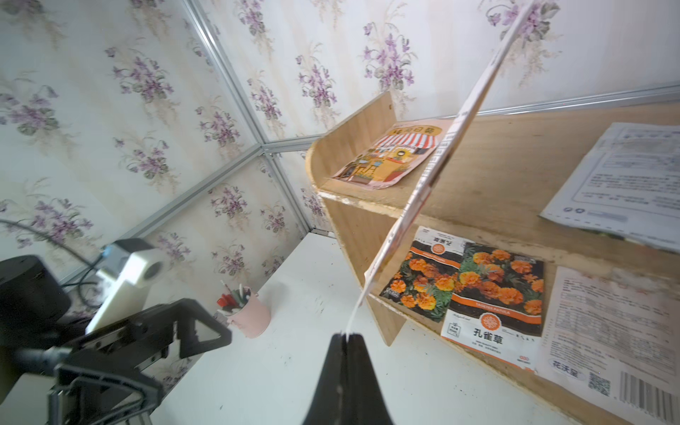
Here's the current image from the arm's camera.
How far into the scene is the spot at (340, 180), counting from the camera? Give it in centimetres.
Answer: 33.0
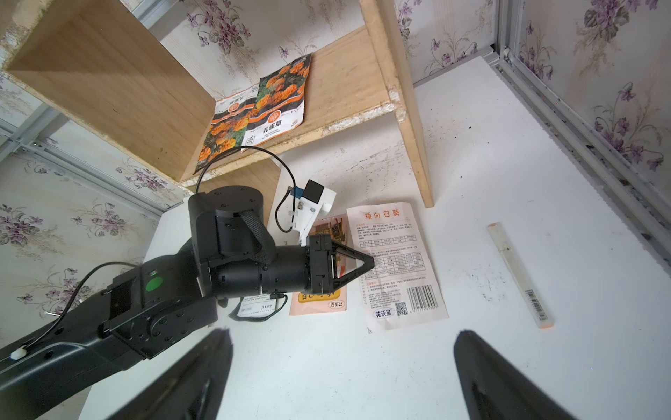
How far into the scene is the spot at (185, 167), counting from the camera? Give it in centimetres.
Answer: 42.0
